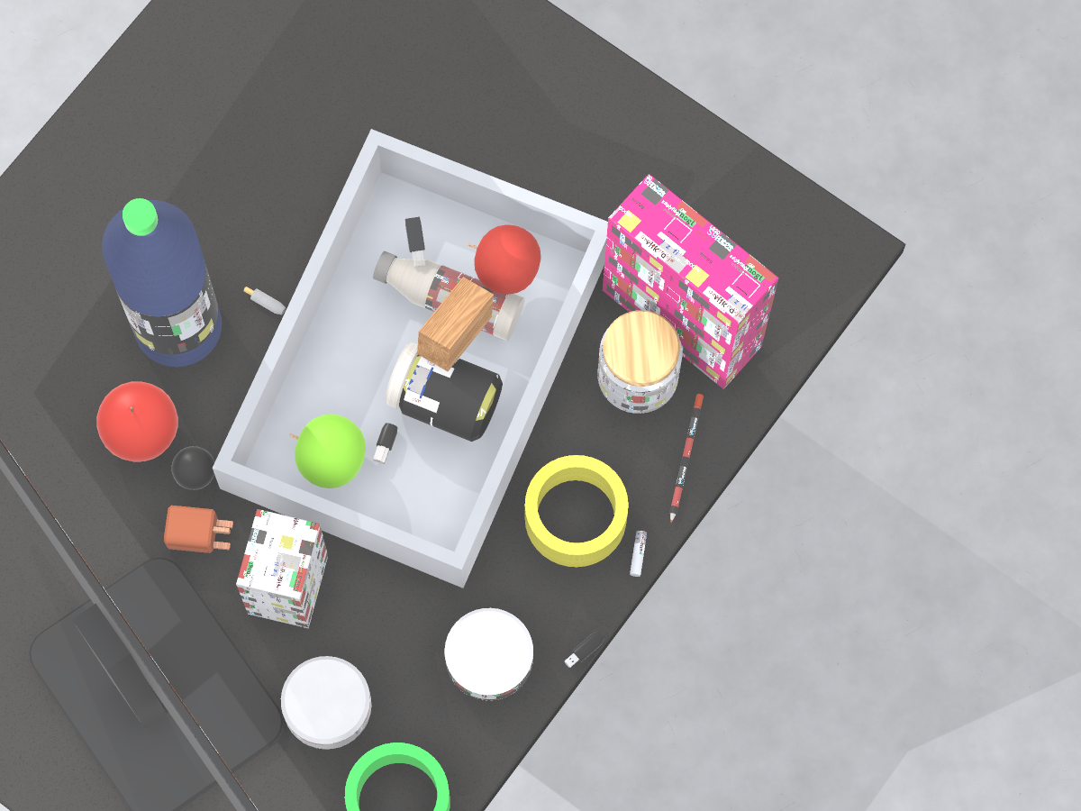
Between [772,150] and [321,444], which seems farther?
[772,150]

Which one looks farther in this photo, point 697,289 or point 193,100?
point 193,100

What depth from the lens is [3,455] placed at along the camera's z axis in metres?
2.422

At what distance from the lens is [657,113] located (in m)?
2.984

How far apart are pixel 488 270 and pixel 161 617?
0.462 m

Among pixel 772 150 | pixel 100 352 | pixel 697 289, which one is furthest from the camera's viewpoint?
pixel 772 150

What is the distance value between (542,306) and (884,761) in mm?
815

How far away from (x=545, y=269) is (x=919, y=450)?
767mm

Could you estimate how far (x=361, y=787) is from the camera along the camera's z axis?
277.0 cm

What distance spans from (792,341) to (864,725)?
0.683 meters

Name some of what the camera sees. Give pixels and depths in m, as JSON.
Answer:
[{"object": "plug", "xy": [585, 649], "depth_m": 2.806}, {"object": "battery", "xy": [638, 553], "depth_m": 2.836}]

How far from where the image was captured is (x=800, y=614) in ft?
11.345

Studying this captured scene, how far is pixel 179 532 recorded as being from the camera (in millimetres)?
2816

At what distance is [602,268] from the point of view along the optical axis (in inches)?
115.36

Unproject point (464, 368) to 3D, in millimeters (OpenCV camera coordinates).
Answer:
(-74, -36, 2831)

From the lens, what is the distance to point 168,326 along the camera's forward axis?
109.52 inches

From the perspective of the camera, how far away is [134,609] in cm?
281.7

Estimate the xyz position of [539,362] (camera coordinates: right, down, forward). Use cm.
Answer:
(-0.1, -4.2, 282.5)
